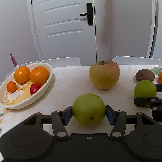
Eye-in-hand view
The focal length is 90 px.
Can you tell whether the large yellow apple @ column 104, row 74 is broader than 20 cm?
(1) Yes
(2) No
2

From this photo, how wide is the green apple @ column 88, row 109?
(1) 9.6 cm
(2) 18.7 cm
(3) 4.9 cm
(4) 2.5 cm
3

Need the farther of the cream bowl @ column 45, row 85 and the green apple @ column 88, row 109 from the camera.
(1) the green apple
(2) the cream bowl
2

